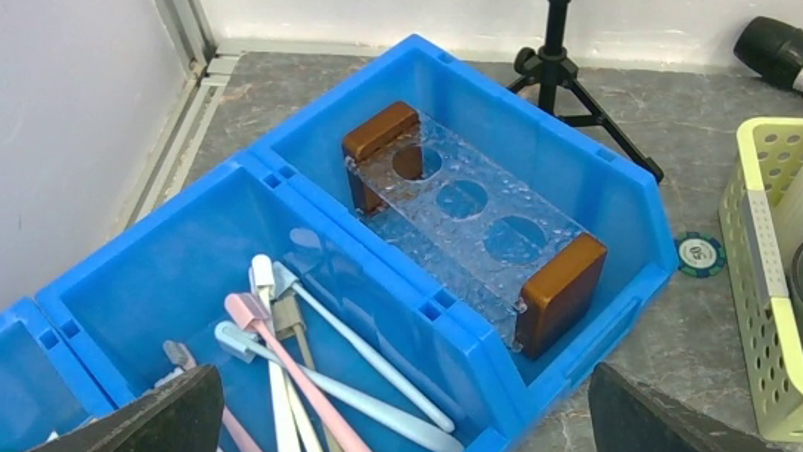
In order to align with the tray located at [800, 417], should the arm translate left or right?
Right, no doubt.
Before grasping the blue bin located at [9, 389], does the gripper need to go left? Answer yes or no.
Yes.
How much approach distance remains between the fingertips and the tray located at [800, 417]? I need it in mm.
93 millimetres.
